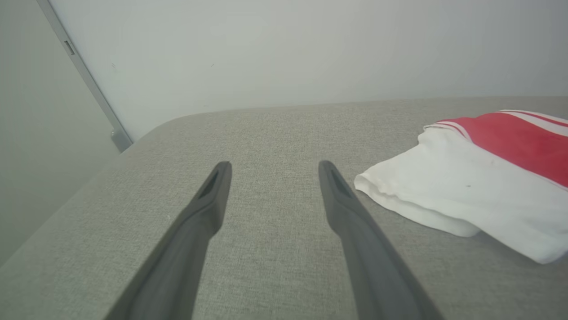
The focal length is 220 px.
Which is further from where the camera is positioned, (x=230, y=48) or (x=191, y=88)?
(x=191, y=88)

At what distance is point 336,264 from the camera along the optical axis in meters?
0.153

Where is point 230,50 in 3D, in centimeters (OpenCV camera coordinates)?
(-13.0, -26.7, 52.1)

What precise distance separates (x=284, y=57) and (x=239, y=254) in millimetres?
467

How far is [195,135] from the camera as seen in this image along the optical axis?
348 mm

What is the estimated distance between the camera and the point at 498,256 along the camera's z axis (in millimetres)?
139

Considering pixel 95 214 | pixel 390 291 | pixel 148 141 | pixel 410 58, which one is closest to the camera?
pixel 390 291

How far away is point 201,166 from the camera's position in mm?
268

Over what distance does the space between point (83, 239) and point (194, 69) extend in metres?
0.479

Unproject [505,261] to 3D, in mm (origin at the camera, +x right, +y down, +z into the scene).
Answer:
(144, 66, 136)

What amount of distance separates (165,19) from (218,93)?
0.688 ft

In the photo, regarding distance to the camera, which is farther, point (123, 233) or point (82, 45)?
point (82, 45)

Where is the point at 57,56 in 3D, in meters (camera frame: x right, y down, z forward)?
(-0.597, -0.271, 0.529)

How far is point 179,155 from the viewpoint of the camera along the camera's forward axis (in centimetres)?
30.1

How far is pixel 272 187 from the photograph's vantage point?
22.0 cm

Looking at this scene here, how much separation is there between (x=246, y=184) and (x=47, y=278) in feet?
0.647

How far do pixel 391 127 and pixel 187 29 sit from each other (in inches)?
20.16

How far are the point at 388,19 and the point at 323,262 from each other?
0.490m

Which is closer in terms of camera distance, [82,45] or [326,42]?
[326,42]

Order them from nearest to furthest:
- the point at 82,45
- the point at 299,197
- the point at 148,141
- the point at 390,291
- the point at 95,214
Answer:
the point at 390,291
the point at 299,197
the point at 95,214
the point at 148,141
the point at 82,45

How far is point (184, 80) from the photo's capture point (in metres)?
0.593

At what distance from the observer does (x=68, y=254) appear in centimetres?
20.0

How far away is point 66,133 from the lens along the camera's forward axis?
569 mm
